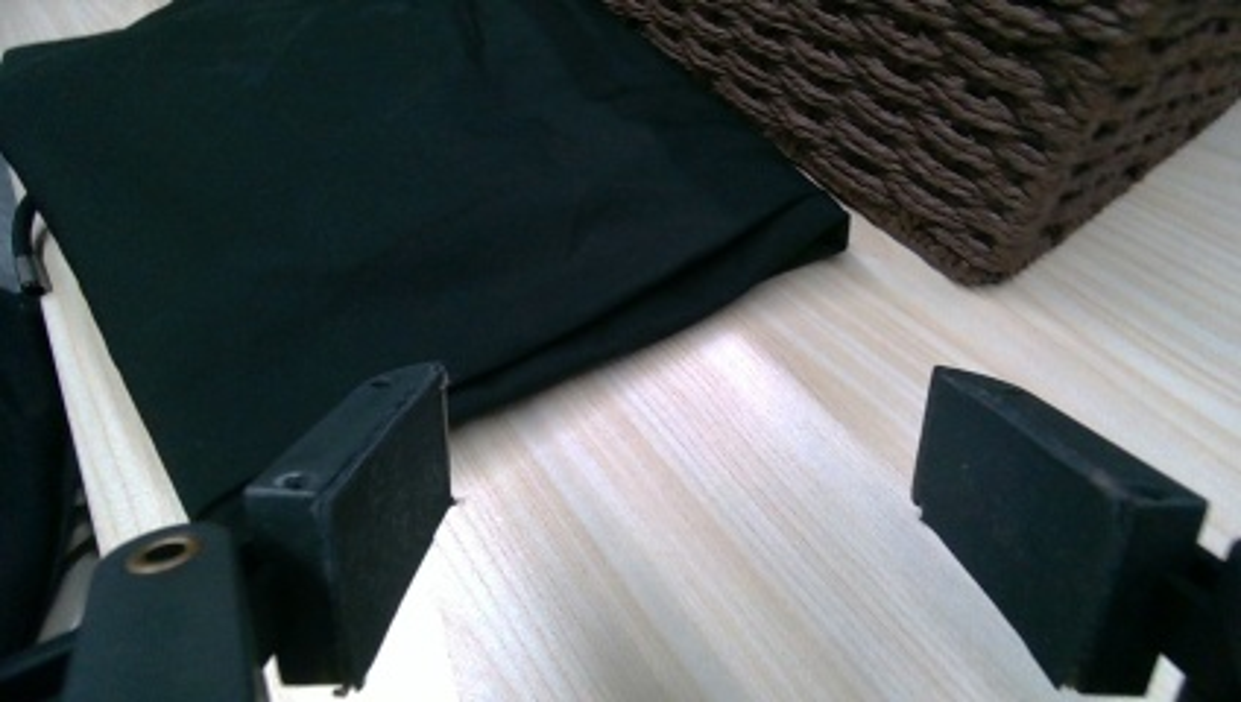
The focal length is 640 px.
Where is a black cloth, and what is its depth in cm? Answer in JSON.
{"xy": [358, 185], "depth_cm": 19.6}
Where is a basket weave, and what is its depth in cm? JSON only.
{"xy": [976, 112], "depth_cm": 16.6}
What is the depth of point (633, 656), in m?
0.14
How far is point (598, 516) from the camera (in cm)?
16.2
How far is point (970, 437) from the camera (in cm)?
8.6
